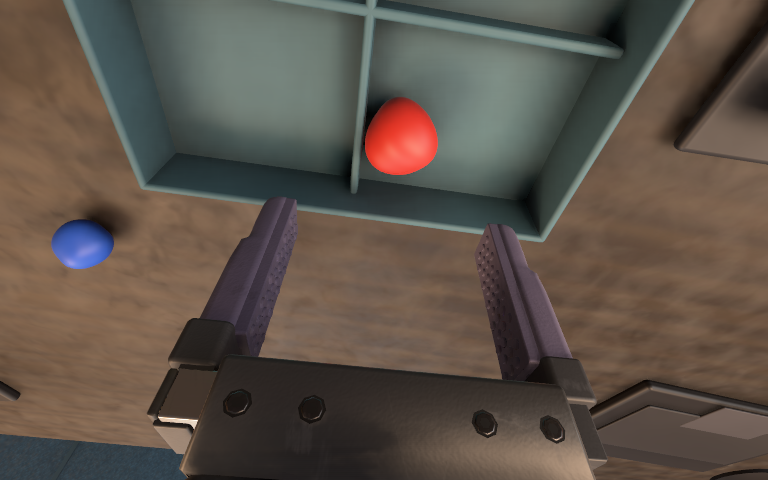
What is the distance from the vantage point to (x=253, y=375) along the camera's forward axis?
6.4 cm

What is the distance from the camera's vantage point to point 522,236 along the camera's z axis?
0.744 feet

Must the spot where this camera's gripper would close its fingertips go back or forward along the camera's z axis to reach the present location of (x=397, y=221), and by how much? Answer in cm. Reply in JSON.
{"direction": "forward", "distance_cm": 9.2}

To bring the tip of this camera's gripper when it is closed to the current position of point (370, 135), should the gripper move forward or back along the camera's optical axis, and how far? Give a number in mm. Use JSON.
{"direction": "forward", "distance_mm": 66}

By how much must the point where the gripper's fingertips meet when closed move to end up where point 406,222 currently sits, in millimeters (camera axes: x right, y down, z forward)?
(12, -7, 92)

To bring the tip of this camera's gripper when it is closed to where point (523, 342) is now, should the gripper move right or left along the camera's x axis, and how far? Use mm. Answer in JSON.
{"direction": "right", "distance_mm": 34}

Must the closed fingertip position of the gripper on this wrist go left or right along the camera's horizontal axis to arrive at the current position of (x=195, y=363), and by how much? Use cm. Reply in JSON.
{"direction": "left", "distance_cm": 4.2}

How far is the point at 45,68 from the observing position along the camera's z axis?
0.705ft

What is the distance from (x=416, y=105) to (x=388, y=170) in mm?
38

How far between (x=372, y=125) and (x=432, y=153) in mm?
38

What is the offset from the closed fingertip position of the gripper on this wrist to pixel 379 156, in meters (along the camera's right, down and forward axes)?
(-0.005, -0.042, 0.064)

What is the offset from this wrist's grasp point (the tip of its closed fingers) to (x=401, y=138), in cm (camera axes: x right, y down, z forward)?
(0.7, -4.9, 5.3)

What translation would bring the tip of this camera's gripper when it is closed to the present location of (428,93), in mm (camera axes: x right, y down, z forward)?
(24, -82, 76)

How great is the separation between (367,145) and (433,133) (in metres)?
0.038

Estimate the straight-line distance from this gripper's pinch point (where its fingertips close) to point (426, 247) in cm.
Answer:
17.9

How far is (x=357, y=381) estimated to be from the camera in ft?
0.217

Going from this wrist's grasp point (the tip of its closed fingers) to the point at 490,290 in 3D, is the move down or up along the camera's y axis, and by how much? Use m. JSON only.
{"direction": "down", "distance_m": 0.022}

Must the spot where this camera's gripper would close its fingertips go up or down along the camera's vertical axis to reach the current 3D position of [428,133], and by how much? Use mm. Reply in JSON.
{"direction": "up", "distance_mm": 53}

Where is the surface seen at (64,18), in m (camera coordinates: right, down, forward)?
(-0.180, -0.125, 0.196)

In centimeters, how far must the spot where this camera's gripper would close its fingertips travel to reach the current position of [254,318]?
6.1
